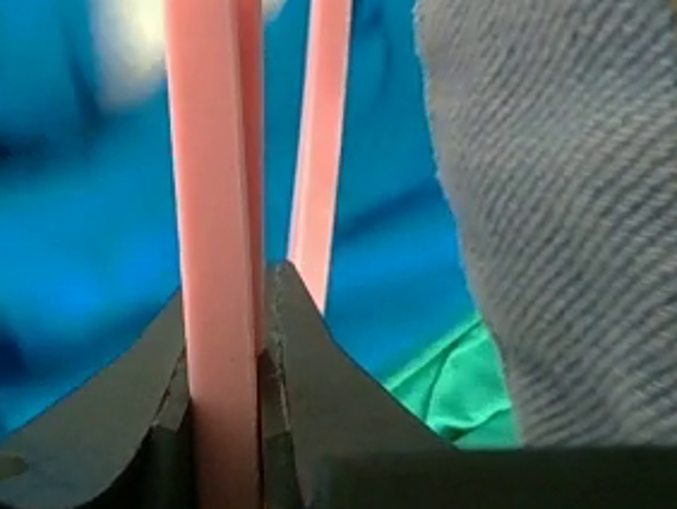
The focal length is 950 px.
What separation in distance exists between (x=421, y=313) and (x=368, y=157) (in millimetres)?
55

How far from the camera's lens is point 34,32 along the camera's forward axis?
29.7 cm

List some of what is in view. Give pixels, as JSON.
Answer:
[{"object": "t-shirt", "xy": [37, 226]}]

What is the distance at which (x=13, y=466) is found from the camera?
0.238ft

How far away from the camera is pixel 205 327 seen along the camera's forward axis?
0.312 ft

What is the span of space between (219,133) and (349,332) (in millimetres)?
207

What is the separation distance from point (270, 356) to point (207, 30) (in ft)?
0.123

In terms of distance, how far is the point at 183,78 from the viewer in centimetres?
8.6

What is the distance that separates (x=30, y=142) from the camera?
0.295m

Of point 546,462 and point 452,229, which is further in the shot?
point 452,229

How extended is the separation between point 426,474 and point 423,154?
10.29 inches

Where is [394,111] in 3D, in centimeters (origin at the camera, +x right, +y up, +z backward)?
(1.7, 4.4, -29.0)

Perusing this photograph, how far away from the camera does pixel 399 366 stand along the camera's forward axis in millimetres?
320

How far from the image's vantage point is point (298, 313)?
118 mm

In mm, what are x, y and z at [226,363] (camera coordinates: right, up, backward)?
(-11, -11, -94)

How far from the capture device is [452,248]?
303 millimetres
